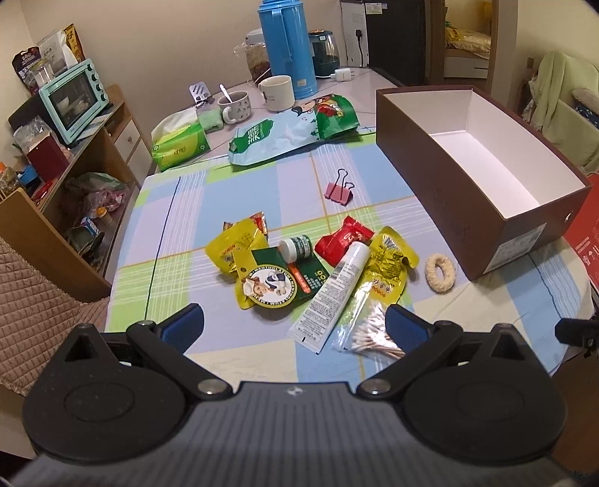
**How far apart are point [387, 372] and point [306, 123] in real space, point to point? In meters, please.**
0.530 m

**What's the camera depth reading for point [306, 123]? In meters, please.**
0.524 m

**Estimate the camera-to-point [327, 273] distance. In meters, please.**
0.360 m

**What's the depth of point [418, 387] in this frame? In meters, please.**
0.056 m

